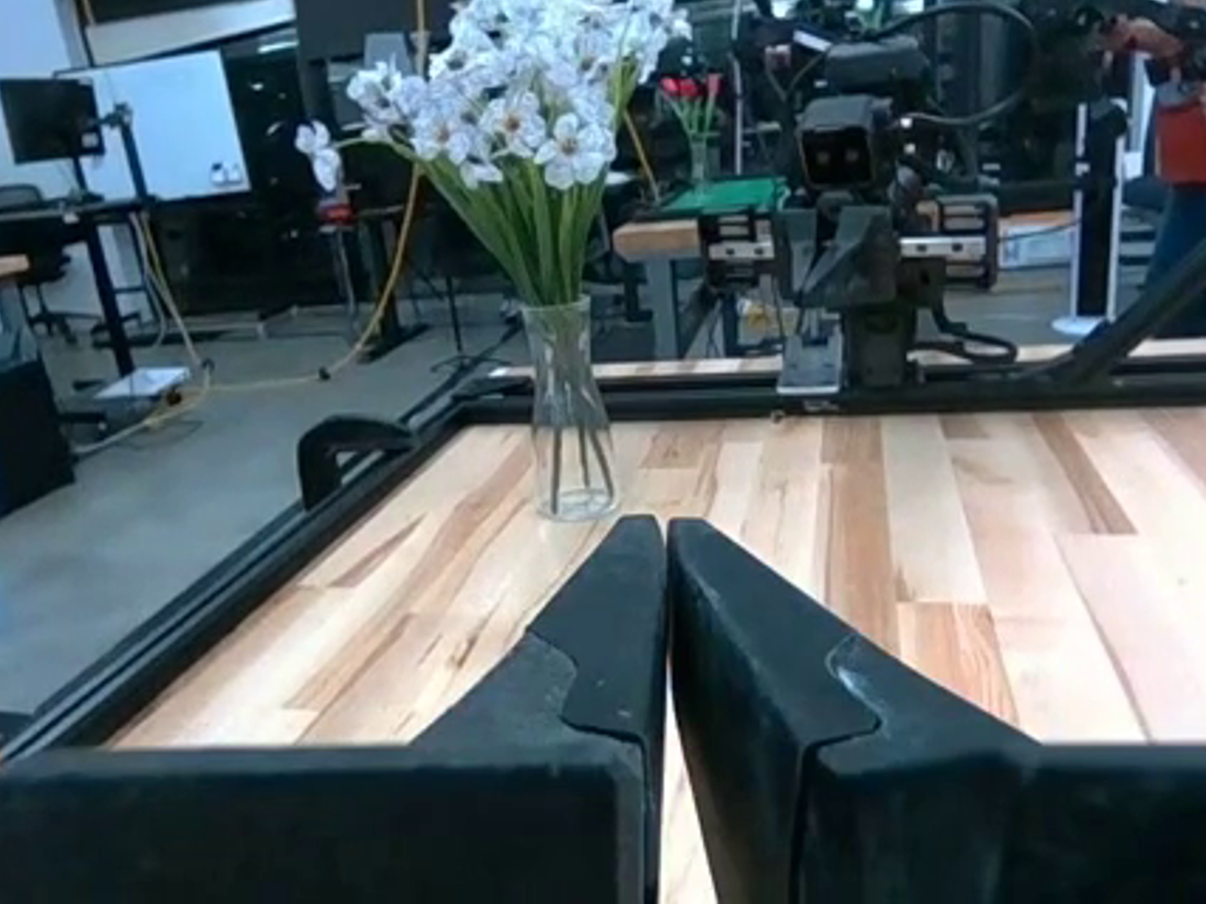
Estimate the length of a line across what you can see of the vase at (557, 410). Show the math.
Actual span ≈ 4.8 cm
Edge pixels: (532, 413), (602, 407)
Span in the image = √((602 - 532)² + (413 - 407)²) = 70 px
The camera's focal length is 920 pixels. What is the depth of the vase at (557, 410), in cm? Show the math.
Depth = focal length × actual span / span in the image = 920 × 4.8 / 70 = 63.1 cm
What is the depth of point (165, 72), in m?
5.025
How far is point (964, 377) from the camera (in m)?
0.749
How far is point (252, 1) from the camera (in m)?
5.146
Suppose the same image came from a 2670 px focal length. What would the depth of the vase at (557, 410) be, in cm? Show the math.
Depth = focal length × actual span / span in the image = 2670 × 4.8 / 70 = 183.1 cm
